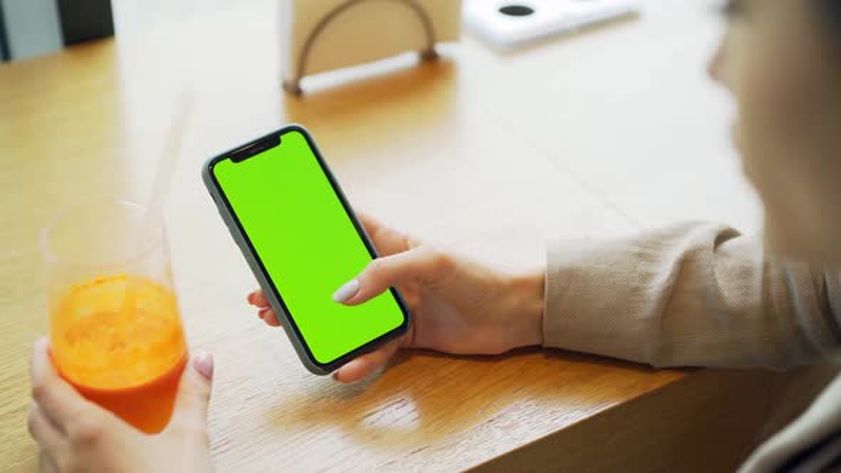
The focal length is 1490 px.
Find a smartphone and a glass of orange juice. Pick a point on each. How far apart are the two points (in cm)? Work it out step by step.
Smartphone: pixel (302, 245), depth ≈ 84.9 cm
Glass of orange juice: pixel (116, 309), depth ≈ 76.7 cm
Gap across the image ≈ 9.5 cm
Depth gap = 84.9 - 76.7 = 8.2 cm
Straight-line distance = √(gap across the image² + depth gap²) = √(9.5² + 8.2²) = 12.5 cm
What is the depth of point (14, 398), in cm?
81.9
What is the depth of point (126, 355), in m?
0.758
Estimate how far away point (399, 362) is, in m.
0.861
